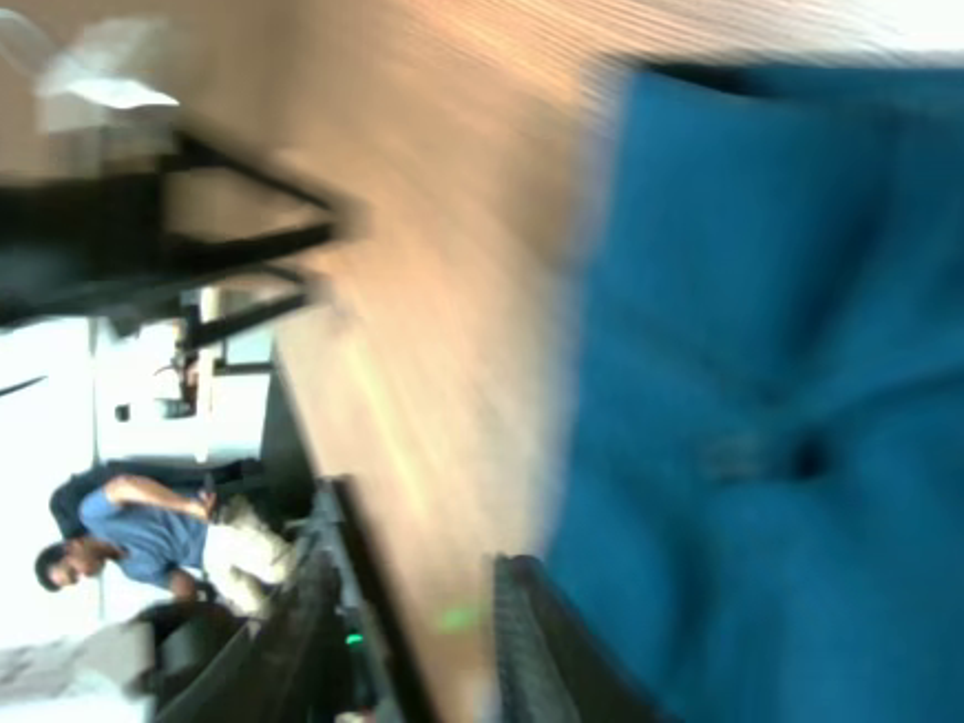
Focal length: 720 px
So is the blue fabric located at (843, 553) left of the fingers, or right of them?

right

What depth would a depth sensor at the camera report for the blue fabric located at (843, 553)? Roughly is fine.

approximately 19 cm

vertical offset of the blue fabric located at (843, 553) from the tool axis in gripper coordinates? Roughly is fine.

7 cm down

